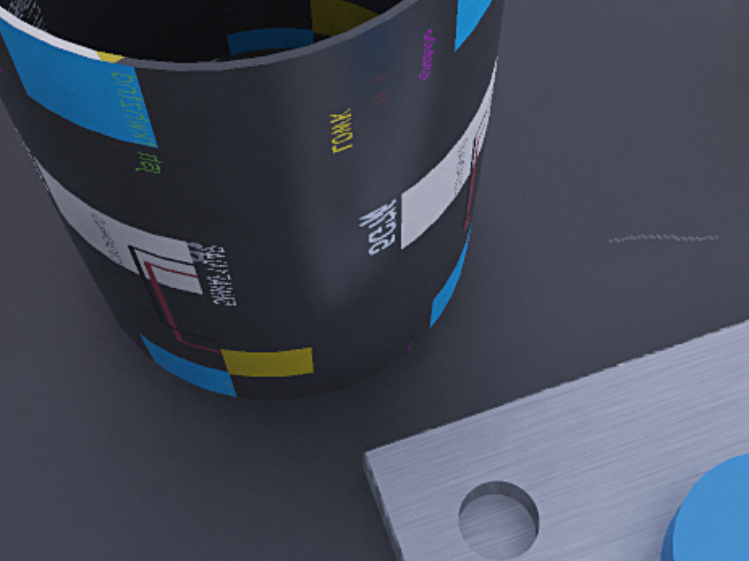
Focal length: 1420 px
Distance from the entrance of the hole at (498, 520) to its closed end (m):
0.009
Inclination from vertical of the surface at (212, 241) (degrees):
1
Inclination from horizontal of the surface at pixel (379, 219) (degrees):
89
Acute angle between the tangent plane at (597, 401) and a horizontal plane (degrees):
0
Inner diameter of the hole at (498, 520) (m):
0.015
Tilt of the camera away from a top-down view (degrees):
25
